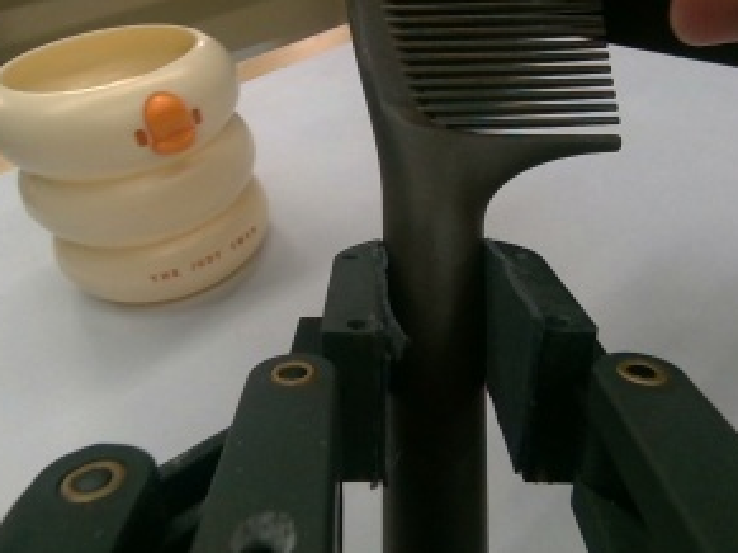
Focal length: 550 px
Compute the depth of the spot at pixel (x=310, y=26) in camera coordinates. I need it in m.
~1.693 meters
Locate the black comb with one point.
(x=434, y=232)
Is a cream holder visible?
yes
